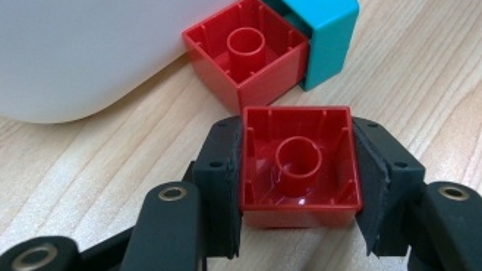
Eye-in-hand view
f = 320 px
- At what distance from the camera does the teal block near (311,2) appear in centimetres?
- ~10.5 centimetres.
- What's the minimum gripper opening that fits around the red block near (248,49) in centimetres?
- ~3.8 centimetres.
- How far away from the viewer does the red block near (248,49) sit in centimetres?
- ~11.7 centimetres.
